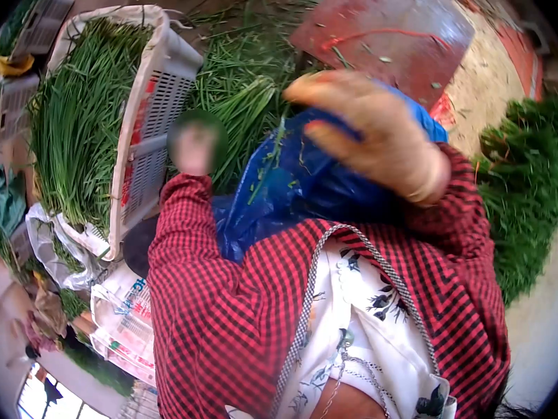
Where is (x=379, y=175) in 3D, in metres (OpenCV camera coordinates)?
(0.086, -0.029, 0.168)

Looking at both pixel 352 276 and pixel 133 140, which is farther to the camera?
pixel 133 140

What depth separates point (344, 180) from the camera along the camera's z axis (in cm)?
31.2

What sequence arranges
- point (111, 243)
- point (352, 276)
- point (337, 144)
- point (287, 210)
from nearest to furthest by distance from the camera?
1. point (337, 144)
2. point (352, 276)
3. point (287, 210)
4. point (111, 243)

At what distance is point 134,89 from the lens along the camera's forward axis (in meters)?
0.29

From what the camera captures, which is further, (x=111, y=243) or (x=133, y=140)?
(x=111, y=243)

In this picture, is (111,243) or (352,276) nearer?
(352,276)

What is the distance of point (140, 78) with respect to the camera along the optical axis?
0.932ft

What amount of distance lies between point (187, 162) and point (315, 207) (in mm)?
304

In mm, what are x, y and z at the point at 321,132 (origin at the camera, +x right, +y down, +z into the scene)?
(37, -67, 175)

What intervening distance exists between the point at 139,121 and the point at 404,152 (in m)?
0.50

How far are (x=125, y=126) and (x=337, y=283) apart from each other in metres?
0.46

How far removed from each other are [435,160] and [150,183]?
704 mm

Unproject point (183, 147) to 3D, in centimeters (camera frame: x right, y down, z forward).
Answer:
(-20.5, -13.6, 41.8)

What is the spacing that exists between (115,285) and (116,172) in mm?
570

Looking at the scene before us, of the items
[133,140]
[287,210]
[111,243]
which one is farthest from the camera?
[111,243]

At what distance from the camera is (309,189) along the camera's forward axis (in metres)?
0.34

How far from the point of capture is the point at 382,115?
0.14 metres

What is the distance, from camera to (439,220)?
0.16 meters

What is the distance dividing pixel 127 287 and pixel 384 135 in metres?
0.94

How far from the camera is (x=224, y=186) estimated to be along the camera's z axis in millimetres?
673

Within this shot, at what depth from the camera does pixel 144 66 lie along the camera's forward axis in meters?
0.27

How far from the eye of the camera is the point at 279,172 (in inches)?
17.30
